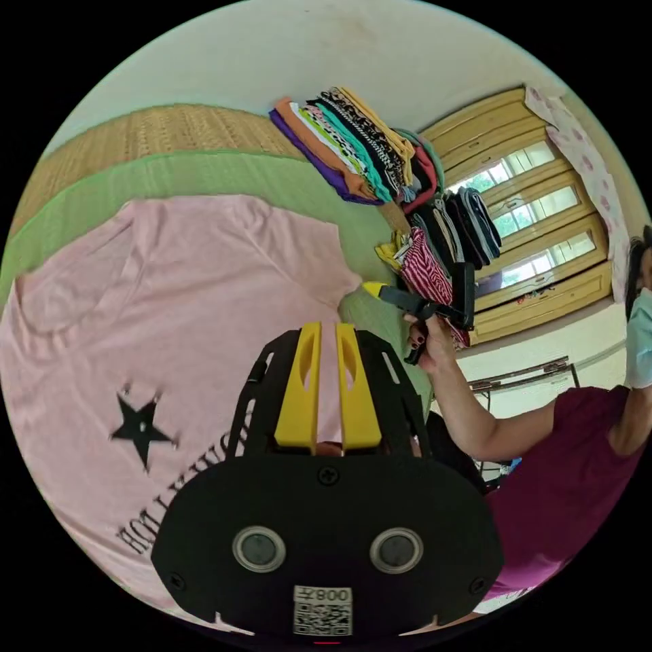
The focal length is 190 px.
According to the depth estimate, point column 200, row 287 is 20.1 cm from the camera.
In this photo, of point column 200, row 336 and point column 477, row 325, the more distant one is point column 477, row 325.
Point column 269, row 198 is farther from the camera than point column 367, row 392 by 24.7 cm.
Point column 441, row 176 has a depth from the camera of 80.5 cm.
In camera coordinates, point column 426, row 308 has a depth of 27.4 cm.
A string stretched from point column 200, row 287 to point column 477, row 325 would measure 211.0 cm.
